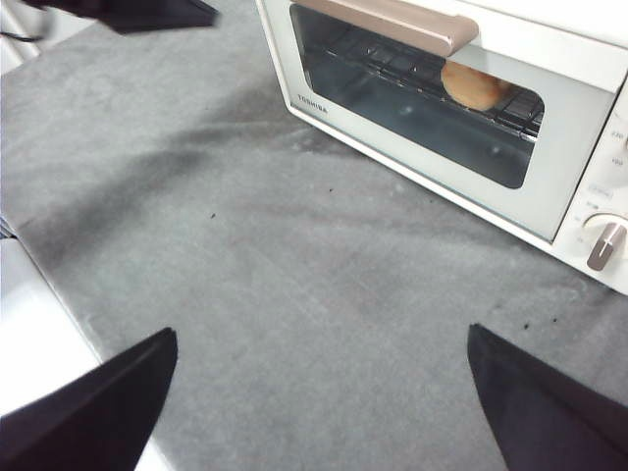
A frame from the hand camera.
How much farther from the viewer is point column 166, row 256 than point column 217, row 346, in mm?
Depth difference is 64 millimeters.

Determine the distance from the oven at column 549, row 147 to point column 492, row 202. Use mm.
~86 millimeters

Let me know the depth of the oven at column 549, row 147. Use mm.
I'd estimate 277 millimeters.

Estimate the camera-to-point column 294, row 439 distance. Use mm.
Somewhere near 321 millimeters.

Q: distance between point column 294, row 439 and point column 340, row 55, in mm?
Somewhere around 369 millimeters.

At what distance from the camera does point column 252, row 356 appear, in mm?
Point column 252, row 356 sits about 362 millimeters away.

